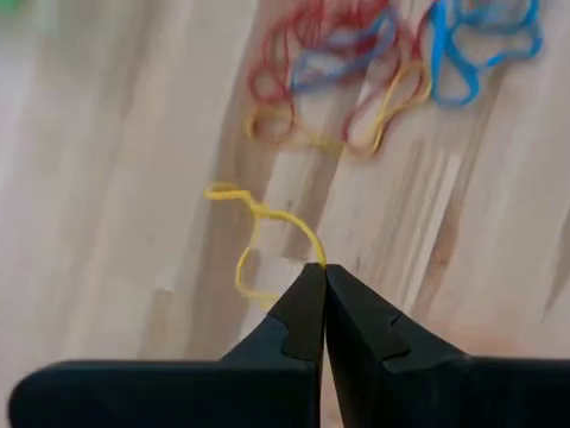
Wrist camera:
The distance from the camera to the desk at (x=87, y=178) is 0.272 metres.
The image puts the spot at (x=13, y=259) at a depth of 0.274 metres.
From the look of it, the spot at (x=4, y=313) is 0.276 metres from the camera.
